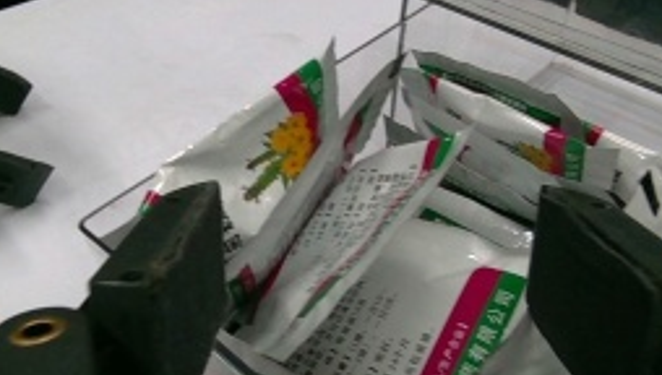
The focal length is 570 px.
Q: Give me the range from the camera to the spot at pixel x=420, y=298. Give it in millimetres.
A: 146
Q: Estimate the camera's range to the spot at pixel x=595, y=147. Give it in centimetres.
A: 17.4
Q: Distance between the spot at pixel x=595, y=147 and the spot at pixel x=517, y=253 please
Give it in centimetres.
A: 5.2
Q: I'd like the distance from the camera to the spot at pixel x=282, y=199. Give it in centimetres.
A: 14.1
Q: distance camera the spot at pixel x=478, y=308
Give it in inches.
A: 5.5
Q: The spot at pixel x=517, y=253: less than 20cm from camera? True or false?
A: True
